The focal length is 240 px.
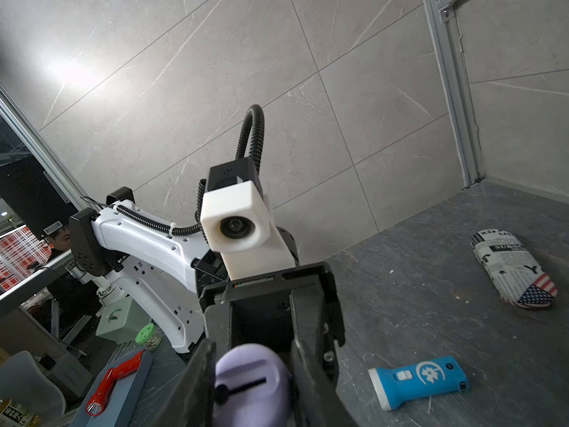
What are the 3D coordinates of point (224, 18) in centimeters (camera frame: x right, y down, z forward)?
(-14.5, -42.8, 55.1)

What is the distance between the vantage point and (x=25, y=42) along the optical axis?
503 millimetres

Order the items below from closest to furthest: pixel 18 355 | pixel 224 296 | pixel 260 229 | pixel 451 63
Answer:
pixel 260 229 → pixel 224 296 → pixel 451 63 → pixel 18 355

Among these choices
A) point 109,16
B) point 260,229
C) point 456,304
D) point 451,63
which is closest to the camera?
point 260,229

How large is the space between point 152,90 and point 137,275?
0.44 m

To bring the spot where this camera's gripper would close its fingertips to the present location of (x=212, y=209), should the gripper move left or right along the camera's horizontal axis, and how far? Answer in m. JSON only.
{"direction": "left", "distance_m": 0.028}

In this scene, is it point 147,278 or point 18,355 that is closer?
point 147,278

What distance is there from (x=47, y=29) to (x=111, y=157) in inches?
11.63

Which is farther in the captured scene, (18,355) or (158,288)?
(18,355)

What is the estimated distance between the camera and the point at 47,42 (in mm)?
509

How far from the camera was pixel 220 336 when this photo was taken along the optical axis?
14.2 centimetres

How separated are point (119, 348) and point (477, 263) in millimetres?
1055

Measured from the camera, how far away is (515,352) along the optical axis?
14.21 inches

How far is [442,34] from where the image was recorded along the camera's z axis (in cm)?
60.6

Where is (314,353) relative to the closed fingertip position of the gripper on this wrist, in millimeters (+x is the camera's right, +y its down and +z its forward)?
(26, 16, 31)

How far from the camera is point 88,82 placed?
547 millimetres

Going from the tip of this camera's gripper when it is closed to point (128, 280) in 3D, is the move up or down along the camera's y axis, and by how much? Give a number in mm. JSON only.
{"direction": "down", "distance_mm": 55}

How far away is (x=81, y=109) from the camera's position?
565mm

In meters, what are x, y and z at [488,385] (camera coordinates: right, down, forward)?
(0.260, 0.208, 0.344)

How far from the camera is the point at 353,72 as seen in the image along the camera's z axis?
0.63 m

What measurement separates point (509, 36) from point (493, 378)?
562 mm

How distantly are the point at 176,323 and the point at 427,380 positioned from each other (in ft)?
1.30

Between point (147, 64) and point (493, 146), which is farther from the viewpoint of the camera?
point (493, 146)

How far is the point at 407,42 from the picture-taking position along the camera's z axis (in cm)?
62.2

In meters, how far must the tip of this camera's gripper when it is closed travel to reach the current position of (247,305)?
0.07

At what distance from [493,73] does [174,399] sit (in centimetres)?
77.0

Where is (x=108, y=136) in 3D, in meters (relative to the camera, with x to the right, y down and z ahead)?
(-0.479, -0.194, 0.594)
